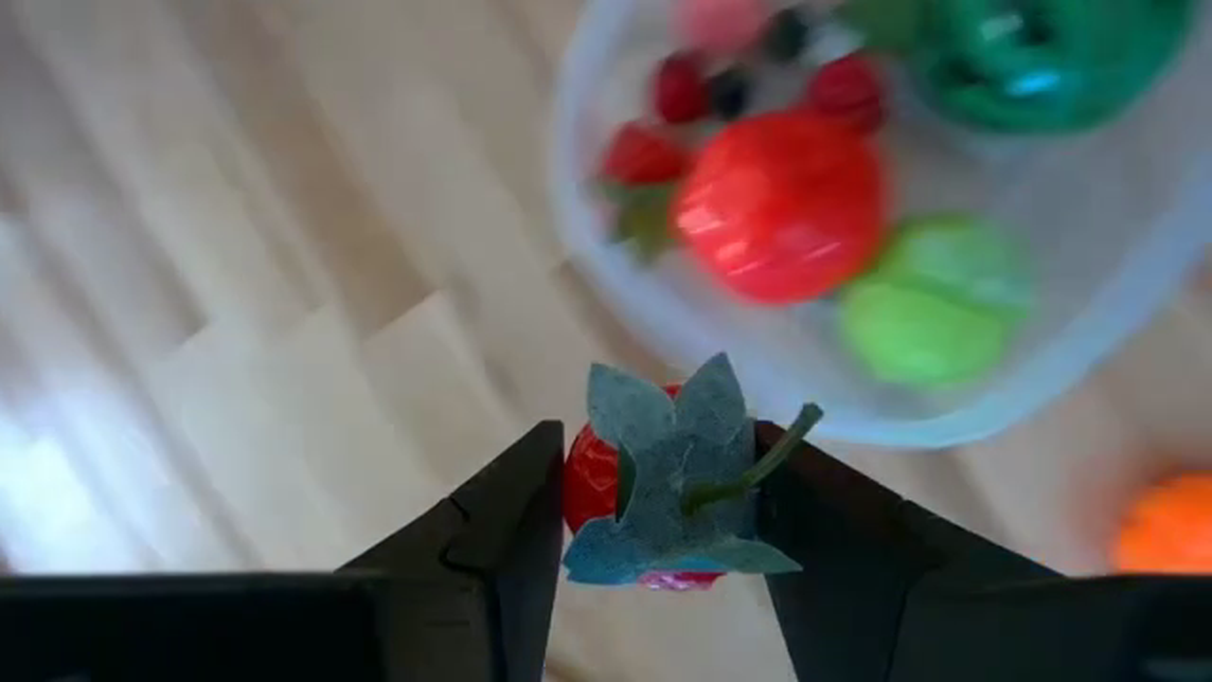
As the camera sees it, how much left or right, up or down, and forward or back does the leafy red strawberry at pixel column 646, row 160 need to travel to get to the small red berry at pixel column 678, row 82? 10 mm to the right, 25 mm up and 1 mm forward
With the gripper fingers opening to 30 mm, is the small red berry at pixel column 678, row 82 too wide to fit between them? nope
